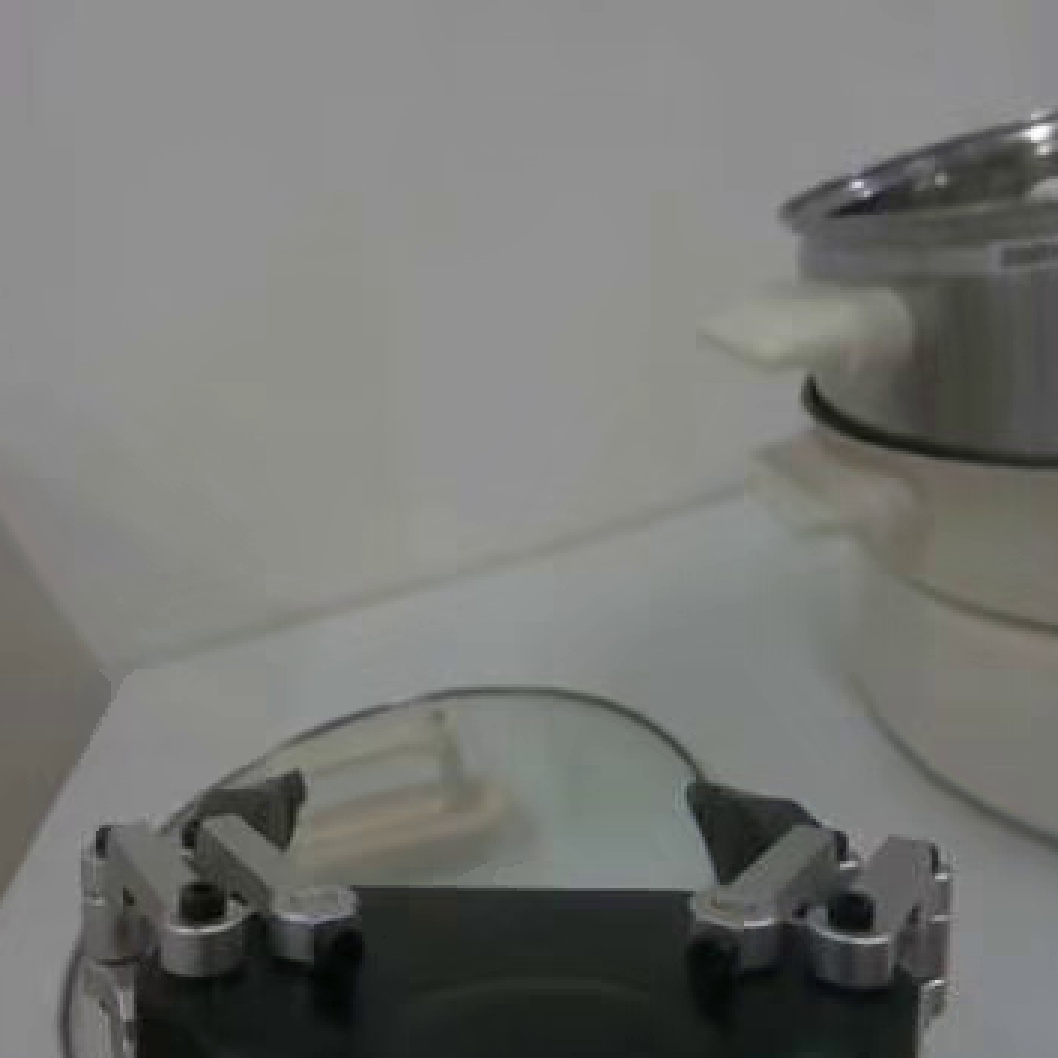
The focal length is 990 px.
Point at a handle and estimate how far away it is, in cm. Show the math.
Pixel: (820, 327)
Endpoints: (703, 327), (910, 327)
Size in pixels = 910 - 703 = 207 px
Real size ≈ 7.1 cm
Distance from the camera = focal length * real size / size in pixels = 990 * 7.1 / 207 = 34.0 cm
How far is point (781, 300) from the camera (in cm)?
33.9
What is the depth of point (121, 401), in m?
0.647
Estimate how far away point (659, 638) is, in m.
0.544
